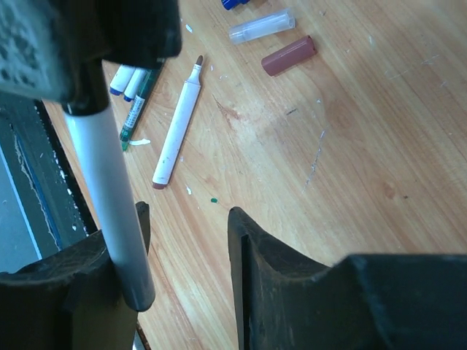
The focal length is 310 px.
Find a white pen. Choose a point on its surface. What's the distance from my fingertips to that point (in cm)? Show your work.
Where the fingertips would meet: at (187, 211), depth ≈ 14.9 cm
White pen: at (187, 100), depth ≈ 23.6 cm
Ahead = object depth − fingertip depth = 23.6 − 14.9 = 8.7 cm
Right of the fingertips ≈ -0.4 cm
Down from the fingertips ≈ -7.3 cm
Total distance = √(ahead² + right² + down²) = √(8.7² + (-0.4)² + (-7.3)²) = 11.4 cm
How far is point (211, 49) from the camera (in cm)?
22.8
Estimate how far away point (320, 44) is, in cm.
18.2
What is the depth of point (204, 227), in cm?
25.0
